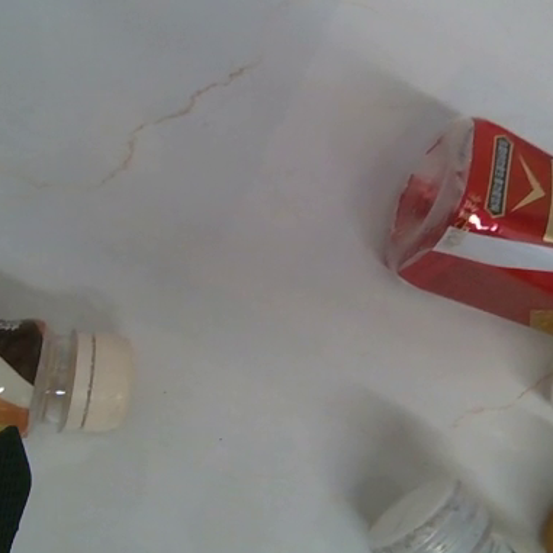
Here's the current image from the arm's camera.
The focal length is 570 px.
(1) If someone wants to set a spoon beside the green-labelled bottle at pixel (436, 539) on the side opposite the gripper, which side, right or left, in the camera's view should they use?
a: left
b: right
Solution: b
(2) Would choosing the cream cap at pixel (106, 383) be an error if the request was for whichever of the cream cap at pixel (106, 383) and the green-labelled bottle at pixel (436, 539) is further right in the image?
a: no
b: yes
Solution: b
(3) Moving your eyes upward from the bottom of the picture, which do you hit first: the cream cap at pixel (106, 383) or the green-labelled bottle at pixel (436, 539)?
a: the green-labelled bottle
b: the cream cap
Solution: a
